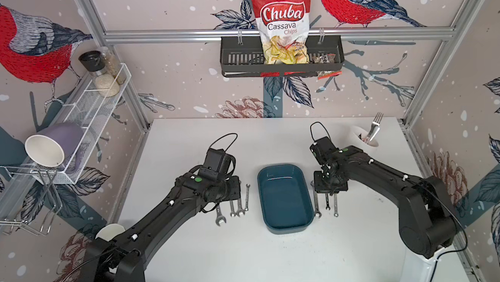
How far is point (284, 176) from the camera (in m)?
1.035
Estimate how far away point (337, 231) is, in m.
0.919
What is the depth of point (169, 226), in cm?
61.4
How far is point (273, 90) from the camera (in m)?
1.181
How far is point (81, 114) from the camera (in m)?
0.812
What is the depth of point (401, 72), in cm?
111.7
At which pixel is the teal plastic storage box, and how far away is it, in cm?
(284, 192), 100.3 cm
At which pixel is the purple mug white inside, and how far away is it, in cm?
(66, 143), 61.7 cm
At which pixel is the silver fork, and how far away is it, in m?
(376, 124), 1.052 m
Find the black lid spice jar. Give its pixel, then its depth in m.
(107, 86), 0.845 m
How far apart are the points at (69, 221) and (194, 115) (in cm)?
62.5
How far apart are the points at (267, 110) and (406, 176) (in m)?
0.772
